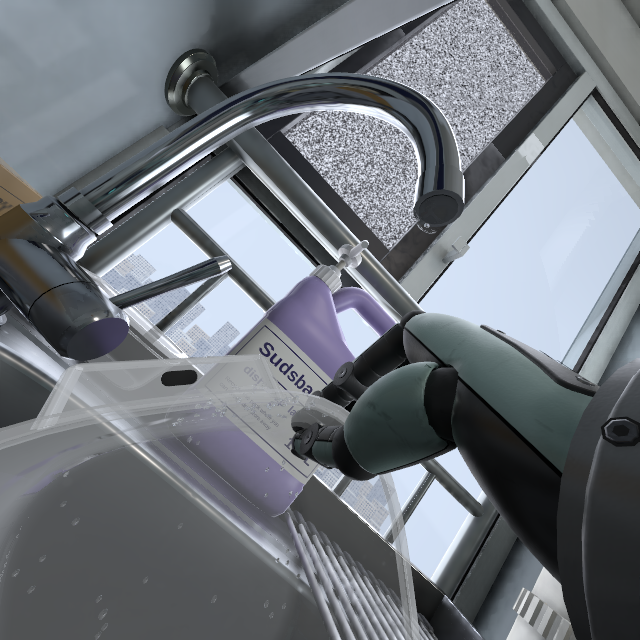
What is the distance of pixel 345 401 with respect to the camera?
0.13m

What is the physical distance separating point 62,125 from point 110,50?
0.11 m

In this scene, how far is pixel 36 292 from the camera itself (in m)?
0.16

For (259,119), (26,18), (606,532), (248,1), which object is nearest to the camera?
(606,532)

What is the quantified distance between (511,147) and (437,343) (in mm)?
969

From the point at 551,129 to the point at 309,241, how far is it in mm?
794

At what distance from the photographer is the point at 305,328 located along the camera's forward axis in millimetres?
317

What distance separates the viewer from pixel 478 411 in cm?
6.1

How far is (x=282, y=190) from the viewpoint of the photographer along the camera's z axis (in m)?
0.49

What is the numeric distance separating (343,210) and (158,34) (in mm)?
382

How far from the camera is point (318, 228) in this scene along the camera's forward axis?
0.50 metres

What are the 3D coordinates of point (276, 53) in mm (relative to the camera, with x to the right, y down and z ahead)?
(-56, -341, 372)

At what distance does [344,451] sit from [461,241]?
619mm

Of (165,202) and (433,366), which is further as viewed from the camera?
(165,202)

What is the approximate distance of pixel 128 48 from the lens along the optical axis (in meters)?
0.37

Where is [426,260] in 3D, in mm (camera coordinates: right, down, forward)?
(235, -131, 640)

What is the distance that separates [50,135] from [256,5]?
0.37 metres

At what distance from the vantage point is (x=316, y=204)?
493 mm

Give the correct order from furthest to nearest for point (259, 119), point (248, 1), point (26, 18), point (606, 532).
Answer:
point (248, 1) > point (26, 18) > point (259, 119) > point (606, 532)

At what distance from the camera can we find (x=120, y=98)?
0.41m

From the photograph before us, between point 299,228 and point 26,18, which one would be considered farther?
point 299,228

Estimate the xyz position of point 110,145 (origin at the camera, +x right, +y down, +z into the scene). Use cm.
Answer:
(-32.9, -27.4, 45.6)

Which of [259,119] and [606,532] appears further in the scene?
[259,119]
